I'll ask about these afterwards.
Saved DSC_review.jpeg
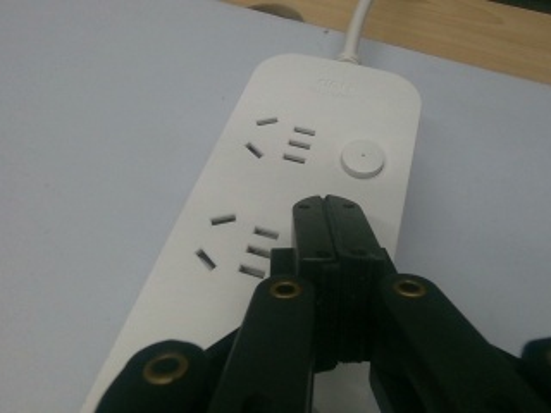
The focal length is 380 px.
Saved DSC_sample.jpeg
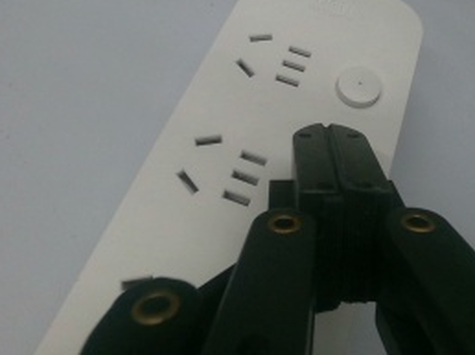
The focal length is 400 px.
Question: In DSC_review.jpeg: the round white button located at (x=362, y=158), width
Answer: I'd say 1.4 cm.

